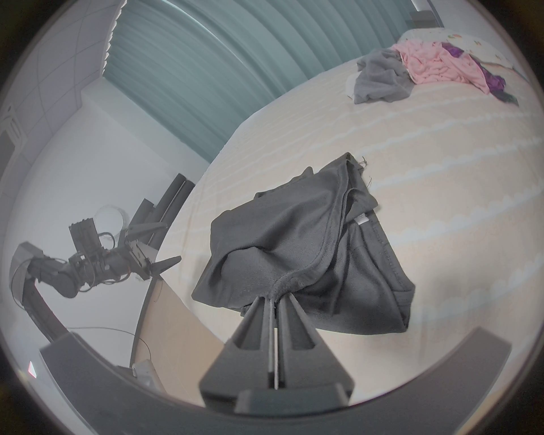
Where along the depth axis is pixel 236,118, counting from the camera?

roughly 1.674 meters

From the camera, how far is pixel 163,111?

roughly 1.571 meters

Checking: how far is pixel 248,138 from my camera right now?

roughly 0.707 meters

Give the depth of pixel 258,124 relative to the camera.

roughly 0.764 meters

